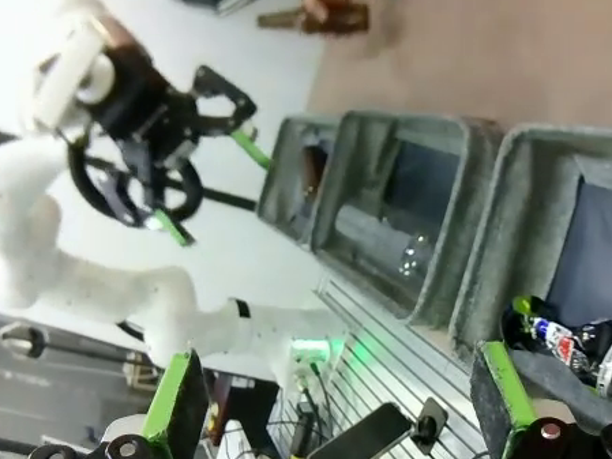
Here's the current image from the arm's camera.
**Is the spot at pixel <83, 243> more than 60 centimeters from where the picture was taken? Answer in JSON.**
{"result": true}

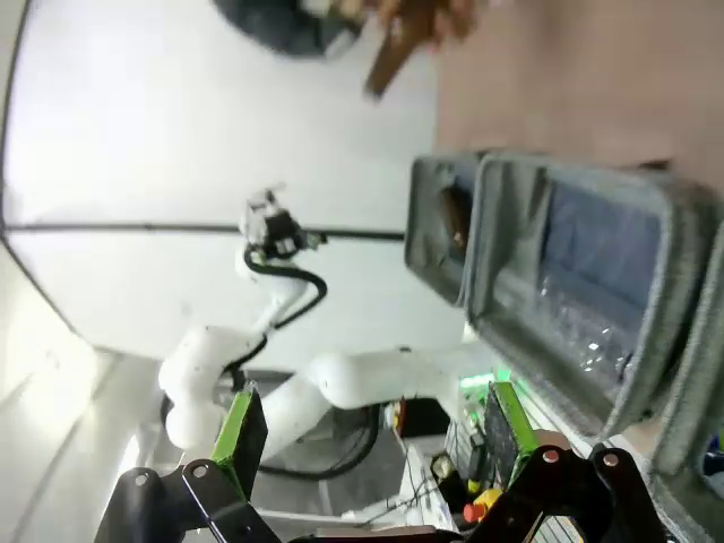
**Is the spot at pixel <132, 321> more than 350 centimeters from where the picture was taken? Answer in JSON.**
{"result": false}

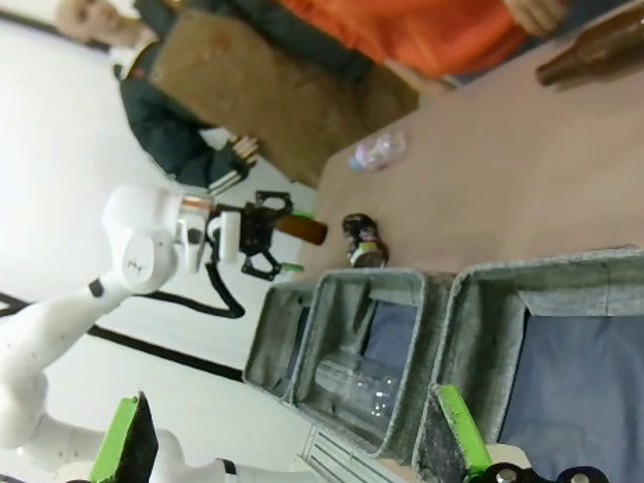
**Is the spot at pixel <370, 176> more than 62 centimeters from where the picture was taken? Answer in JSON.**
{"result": true}

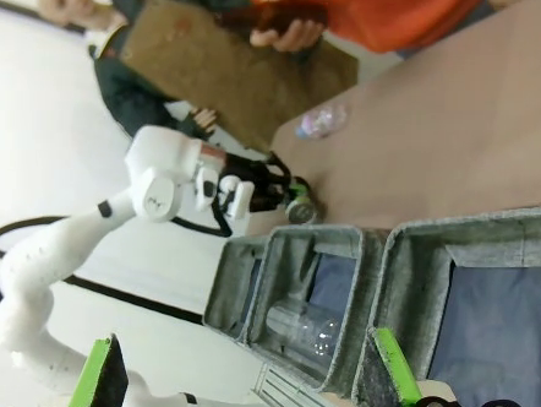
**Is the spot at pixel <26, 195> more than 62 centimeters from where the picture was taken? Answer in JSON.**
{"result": true}

